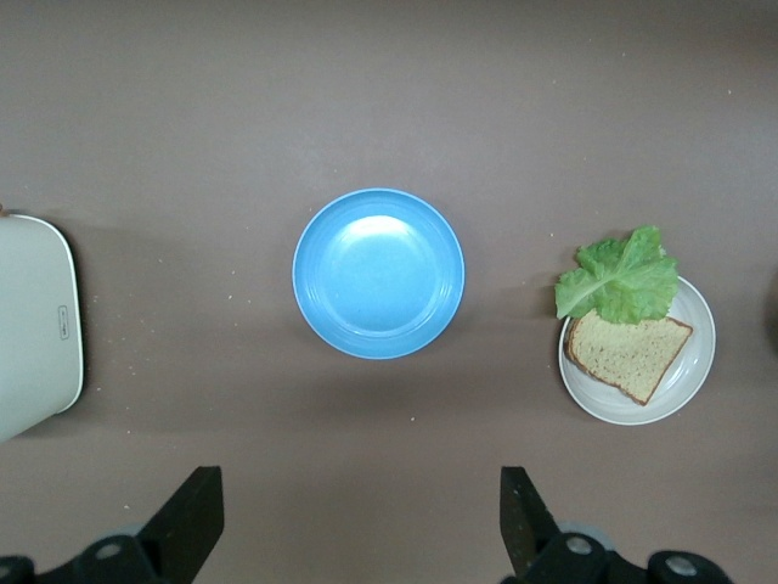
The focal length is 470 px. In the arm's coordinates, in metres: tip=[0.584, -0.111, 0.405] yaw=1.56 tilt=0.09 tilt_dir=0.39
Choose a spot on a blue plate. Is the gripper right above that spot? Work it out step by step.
Blue plate: at (379, 262)
Where the gripper would land: (372, 291)
Error right in the image ≈ 0.010 m
Error up in the image ≈ 0.036 m
Image right, in the arm's axes = (cos(yaw), sin(yaw)) = (cos(1.56), sin(1.56)) = (0.011, 1.000)
Image up, in the arm's axes = (-sin(yaw), cos(yaw)) = (-1.000, 0.011)
Move = error right × image right + error up × image up = 0.010 × (0.011, 1.000) + 0.036 × (-1.000, 0.011) = (-0.036, 0.010) m
Goal = tip + move = (0.584, -0.111) + (-0.036, 0.010) = (0.548, -0.101) m
Length of the move = √((-0.036)² + 0.010²) = 0.037 m
Lined up (within 0.02 m)? 0.037 ≥ 0.02, so no
